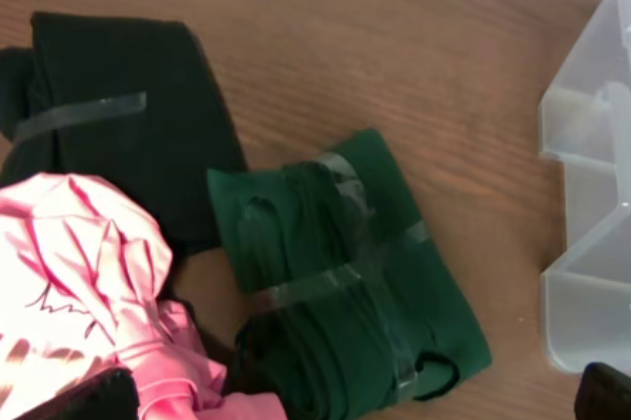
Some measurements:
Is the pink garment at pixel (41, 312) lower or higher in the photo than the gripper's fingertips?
higher

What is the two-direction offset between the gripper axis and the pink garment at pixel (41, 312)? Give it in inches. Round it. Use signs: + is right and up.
(-6, -3)

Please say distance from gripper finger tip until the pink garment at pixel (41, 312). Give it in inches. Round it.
8

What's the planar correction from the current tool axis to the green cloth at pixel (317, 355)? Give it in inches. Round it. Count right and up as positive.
(-1, -4)

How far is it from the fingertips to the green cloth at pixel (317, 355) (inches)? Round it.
6

